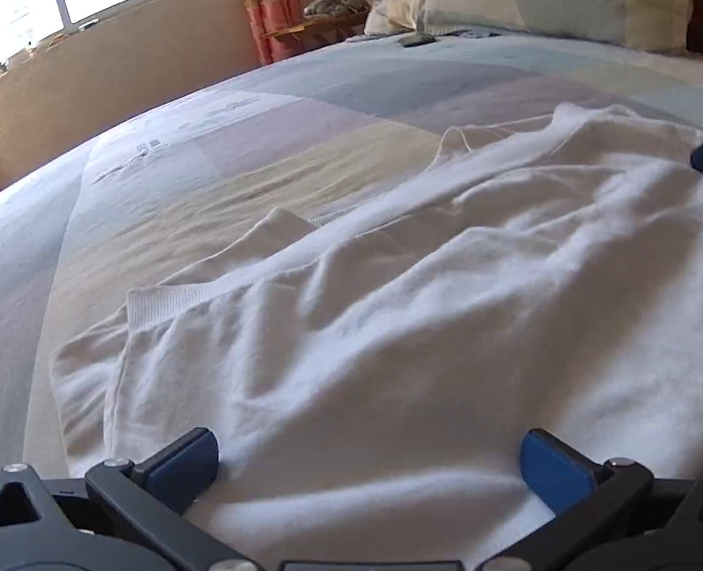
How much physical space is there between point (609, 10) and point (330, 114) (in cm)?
56.4

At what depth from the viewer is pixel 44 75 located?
1.707 m

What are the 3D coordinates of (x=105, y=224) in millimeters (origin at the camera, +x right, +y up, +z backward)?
(-248, 66, -423)

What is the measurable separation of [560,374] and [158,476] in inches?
5.47

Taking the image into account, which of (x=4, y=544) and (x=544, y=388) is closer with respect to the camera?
(x=4, y=544)

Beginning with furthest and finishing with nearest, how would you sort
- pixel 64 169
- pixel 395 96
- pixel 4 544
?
1. pixel 64 169
2. pixel 395 96
3. pixel 4 544

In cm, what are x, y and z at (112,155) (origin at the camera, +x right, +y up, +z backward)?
(-42.8, 24.0, -73.9)

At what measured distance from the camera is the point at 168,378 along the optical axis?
7.21 inches

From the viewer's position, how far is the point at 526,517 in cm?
11.8

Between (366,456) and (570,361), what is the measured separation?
0.281ft

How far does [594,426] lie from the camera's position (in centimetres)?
13.9

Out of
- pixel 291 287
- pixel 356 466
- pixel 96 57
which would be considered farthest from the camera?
pixel 96 57

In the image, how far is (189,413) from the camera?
6.56 inches

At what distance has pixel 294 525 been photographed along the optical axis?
0.125 m

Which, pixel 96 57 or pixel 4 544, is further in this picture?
pixel 96 57

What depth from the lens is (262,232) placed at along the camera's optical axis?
0.298 m

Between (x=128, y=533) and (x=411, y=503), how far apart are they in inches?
3.43

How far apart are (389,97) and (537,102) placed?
0.204 m

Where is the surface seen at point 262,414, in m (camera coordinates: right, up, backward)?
(-0.032, -0.045, -0.158)

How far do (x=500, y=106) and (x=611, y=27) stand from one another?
43.5cm

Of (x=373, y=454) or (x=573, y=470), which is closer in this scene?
(x=573, y=470)

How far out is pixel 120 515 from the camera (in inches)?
2.81

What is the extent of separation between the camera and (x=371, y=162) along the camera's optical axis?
1.307 feet
